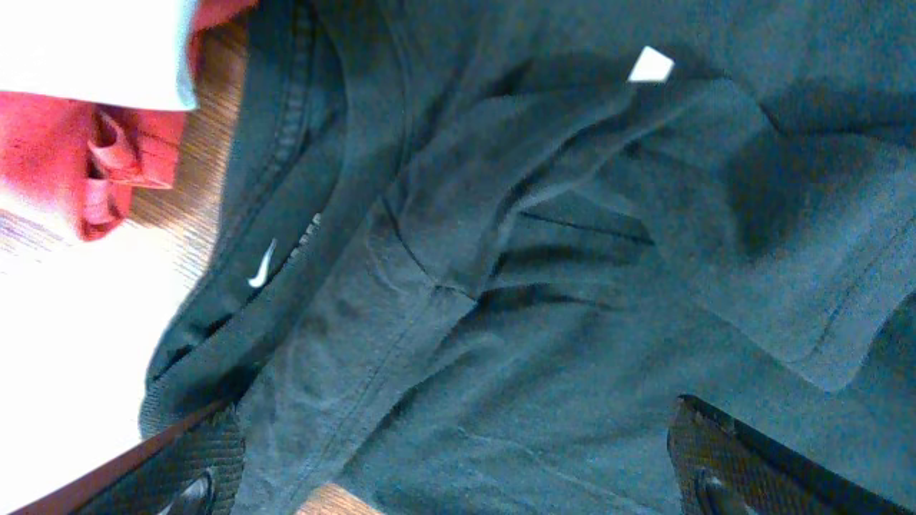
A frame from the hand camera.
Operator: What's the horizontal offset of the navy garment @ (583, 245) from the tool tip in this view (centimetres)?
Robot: right 4.6 centimetres
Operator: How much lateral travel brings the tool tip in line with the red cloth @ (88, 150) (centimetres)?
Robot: left 11.4 centimetres
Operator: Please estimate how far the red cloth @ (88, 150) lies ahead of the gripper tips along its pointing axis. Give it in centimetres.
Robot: approximately 7.1 centimetres
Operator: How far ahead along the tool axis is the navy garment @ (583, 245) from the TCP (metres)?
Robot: approximately 0.084 metres
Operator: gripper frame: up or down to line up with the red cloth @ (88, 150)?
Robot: up
